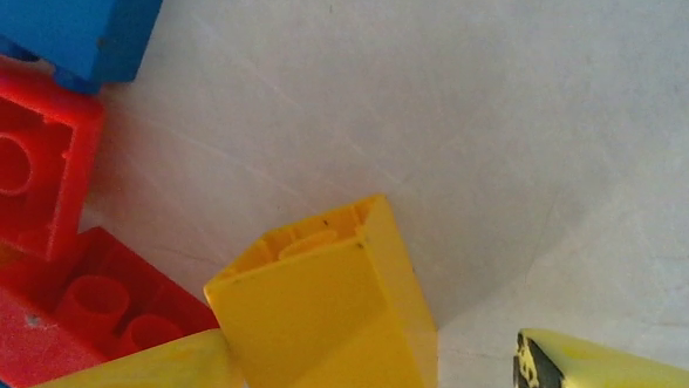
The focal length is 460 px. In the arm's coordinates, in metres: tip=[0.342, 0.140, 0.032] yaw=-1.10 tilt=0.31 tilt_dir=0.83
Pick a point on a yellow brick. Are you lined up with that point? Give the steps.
Yellow brick: pixel (328, 337)
Going straight down, the gripper lands at: (376, 353)
Error right in the picture ≈ -0.008 m
Error up in the picture ≈ 0.009 m
Picture right, in the arm's axes = (cos(yaw), sin(yaw)) = (cos(-1.10), sin(-1.10)) = (0.454, -0.891)
Picture up, in the arm's axes = (-sin(yaw), cos(yaw)) = (0.891, 0.454)
Move = error right × picture right + error up × picture up = -0.008 × (0.454, -0.891) + 0.009 × (0.891, 0.454) = (0.004, 0.011) m
Goal = tip + move = (0.342, 0.140) + (0.004, 0.011) = (0.346, 0.151) m
Length of the move = √(0.004² + 0.011²) = 0.012 m
Lined up (within 0.02 m)? 0.012 < 0.02, so yes
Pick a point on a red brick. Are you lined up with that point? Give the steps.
Red brick: pixel (70, 319)
Going straight down, the gripper lands at: (376, 353)
Error right in the picture ≈ -0.061 m
Error up in the picture ≈ 0.008 m
Picture right, in the arm's axes = (cos(yaw), sin(yaw)) = (cos(-1.10), sin(-1.10)) = (0.454, -0.891)
Picture up, in the arm's axes = (-sin(yaw), cos(yaw)) = (0.891, 0.454)
Move = error right × picture right + error up × picture up = -0.061 × (0.454, -0.891) + 0.008 × (0.891, 0.454) = (-0.021, 0.058) m
Goal = tip + move = (0.342, 0.140) + (-0.021, 0.058) = (0.321, 0.198) m
Length of the move = √((-0.021)² + 0.058²) = 0.062 m
Lined up (within 0.02 m)? 0.062 ≥ 0.02, so no
